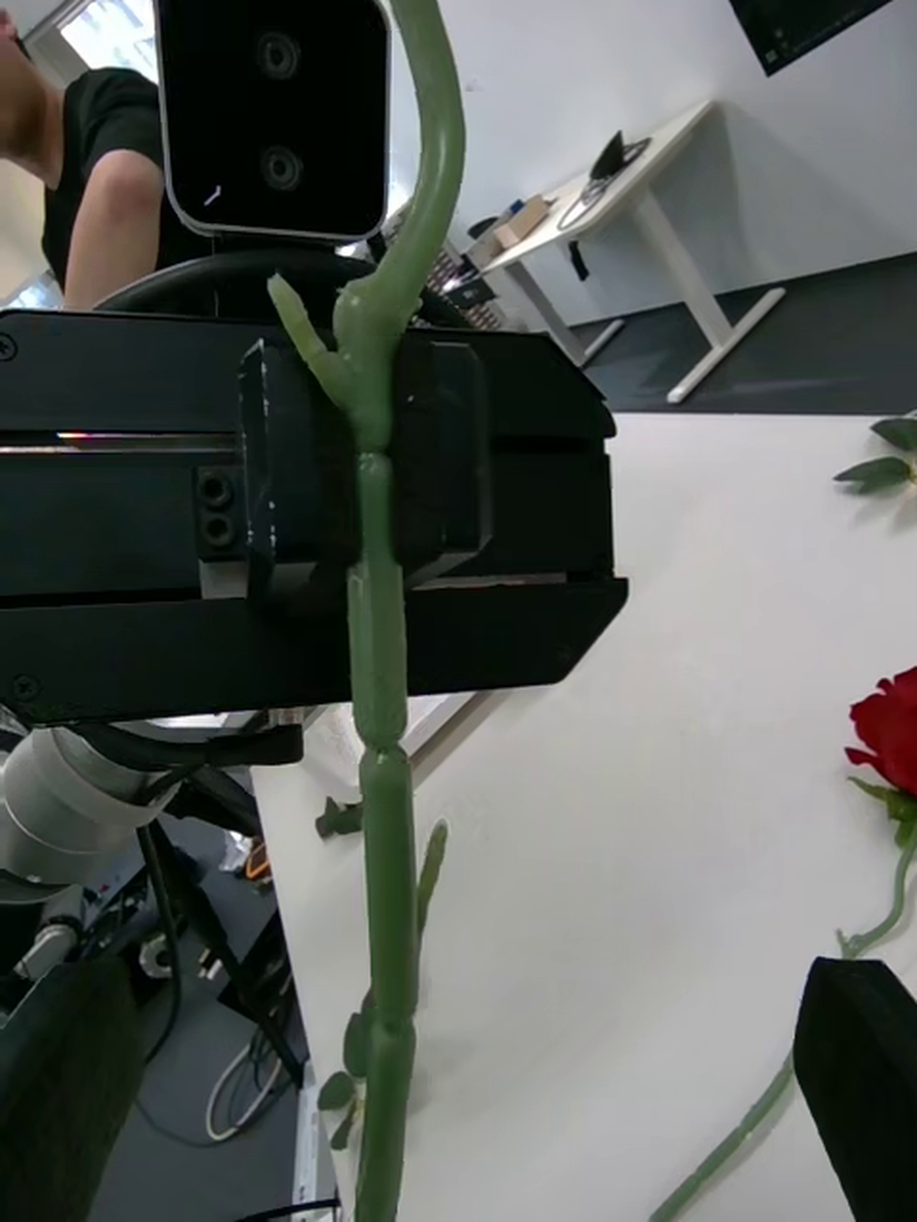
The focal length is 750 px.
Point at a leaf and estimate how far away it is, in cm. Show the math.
Location: (339, 1089)
Opposite edges: (321, 1109), (351, 1080)
Span in the image = sqrt((351 - 321)^2 + (1109 - 1080)^2) = 42 px
True span: about 2.9 cm
Depth = focal length * true span / span in the image = 750 * 2.9 / 42 = 51.8 cm
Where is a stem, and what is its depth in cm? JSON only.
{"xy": [749, 1127], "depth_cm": 35.4}
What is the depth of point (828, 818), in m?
0.436
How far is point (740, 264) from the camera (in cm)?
279.7
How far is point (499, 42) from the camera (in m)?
2.802
